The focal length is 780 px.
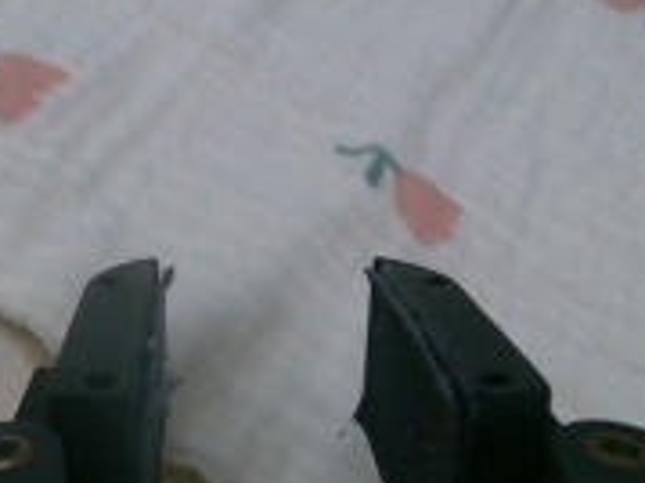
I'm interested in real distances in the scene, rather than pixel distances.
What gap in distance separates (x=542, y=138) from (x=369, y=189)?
0.044 meters

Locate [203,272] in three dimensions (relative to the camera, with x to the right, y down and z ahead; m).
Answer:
(-0.022, 0.006, 0.141)

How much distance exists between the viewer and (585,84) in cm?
19.4

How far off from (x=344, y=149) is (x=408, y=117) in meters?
0.019

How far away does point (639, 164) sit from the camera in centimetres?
18.8

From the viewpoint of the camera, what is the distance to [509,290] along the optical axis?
6.27 inches

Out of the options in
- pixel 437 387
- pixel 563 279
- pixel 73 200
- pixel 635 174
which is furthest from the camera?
pixel 635 174

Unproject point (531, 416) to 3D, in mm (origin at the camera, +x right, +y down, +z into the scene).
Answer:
(19, 16, 75)

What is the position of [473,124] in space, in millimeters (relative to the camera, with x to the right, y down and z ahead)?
(32, -25, 179)

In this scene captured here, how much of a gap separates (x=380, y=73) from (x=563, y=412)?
82mm

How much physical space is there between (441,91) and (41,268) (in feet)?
0.321

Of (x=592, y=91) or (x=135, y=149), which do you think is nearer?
(x=135, y=149)

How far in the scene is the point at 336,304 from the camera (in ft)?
0.478

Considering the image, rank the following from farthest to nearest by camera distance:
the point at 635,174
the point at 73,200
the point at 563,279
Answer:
the point at 635,174
the point at 563,279
the point at 73,200

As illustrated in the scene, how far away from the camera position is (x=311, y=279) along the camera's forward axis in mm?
147

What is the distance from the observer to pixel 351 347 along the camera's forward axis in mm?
142

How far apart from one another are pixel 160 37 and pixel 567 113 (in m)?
0.092

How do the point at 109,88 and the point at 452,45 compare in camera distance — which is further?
the point at 452,45

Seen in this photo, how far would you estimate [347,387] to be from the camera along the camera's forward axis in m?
0.137

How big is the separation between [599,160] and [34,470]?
15.2 cm

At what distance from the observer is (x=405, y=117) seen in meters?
0.176

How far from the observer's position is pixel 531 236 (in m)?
0.168

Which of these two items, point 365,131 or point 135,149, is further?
point 365,131
